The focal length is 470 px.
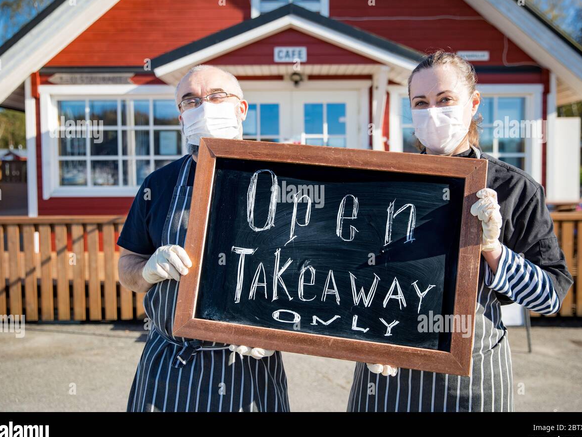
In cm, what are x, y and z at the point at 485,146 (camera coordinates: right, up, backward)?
(356, 131, -864)

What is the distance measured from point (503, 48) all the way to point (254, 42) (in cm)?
439

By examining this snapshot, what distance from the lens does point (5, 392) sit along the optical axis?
13.2 feet

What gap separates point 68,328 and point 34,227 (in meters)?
1.28

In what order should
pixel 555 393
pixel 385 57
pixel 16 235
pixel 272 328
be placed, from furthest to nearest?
pixel 385 57 → pixel 16 235 → pixel 555 393 → pixel 272 328

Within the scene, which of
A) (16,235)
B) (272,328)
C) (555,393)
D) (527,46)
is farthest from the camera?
(527,46)

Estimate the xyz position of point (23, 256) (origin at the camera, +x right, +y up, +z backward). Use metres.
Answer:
(-3.20, -0.46, -5.71)

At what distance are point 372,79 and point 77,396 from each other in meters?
6.29

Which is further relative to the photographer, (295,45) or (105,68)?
(105,68)

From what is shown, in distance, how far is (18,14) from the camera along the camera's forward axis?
22.9 metres

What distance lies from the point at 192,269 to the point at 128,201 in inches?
286

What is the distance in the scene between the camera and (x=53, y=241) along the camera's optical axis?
8.94 meters

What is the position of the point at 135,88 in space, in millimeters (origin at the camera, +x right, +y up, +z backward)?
(-2693, 2252, -8270)

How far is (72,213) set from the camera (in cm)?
843

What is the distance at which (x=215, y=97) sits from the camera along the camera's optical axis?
1904 mm

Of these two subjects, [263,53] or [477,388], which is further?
[263,53]

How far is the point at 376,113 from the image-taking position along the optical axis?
298 inches

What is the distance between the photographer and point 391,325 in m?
1.61

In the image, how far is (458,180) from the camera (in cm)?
160

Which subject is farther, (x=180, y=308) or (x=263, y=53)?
(x=263, y=53)

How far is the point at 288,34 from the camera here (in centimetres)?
710

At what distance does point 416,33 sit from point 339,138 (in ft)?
7.60

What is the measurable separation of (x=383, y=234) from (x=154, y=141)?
7.54 metres
